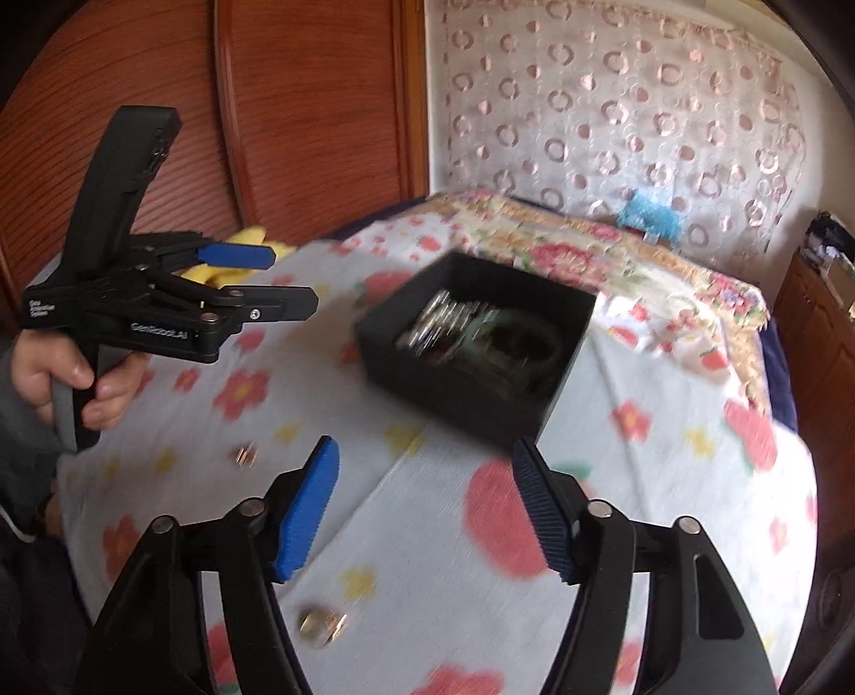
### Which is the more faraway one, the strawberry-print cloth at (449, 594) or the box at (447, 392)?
The box

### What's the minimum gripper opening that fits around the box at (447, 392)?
5.1in

